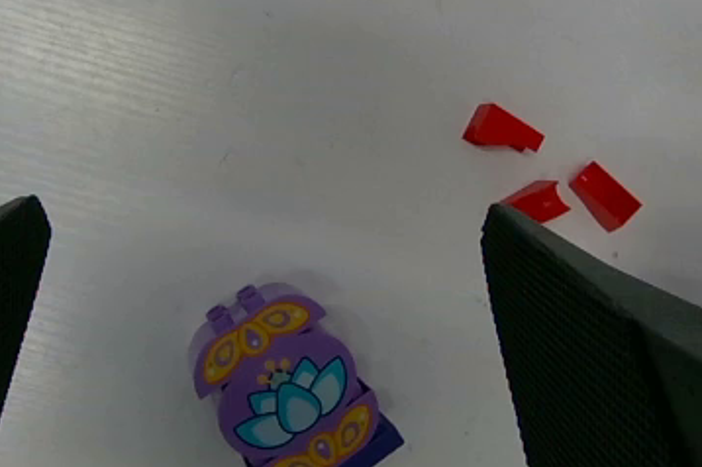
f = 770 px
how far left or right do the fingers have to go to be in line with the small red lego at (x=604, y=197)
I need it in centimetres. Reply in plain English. Lining my fingers up with the small red lego at (x=604, y=197) takes a sideways move of 16 centimeters right.
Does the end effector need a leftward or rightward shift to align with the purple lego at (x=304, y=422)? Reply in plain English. Relative to my fingers, the purple lego at (x=304, y=422) is on my right.
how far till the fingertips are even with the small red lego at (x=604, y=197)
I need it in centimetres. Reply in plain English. Looking down the gripper's axis, the fingertips are behind the small red lego at (x=604, y=197) by 13 centimeters.
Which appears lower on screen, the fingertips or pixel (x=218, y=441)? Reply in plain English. Pixel (x=218, y=441) is lower in the photo.
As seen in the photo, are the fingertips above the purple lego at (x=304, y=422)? Yes.
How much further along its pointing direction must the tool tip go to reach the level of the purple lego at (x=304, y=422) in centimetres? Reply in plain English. The forward distance from the fingertips along the gripper's axis to the purple lego at (x=304, y=422) is 3 centimeters.
